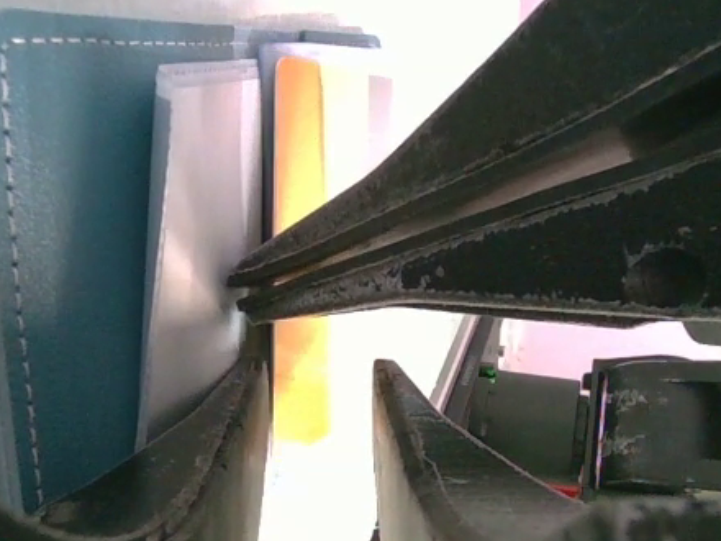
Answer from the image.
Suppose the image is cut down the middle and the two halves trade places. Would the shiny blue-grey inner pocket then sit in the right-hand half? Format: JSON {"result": "yes"}
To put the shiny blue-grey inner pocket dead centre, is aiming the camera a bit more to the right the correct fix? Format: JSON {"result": "no"}
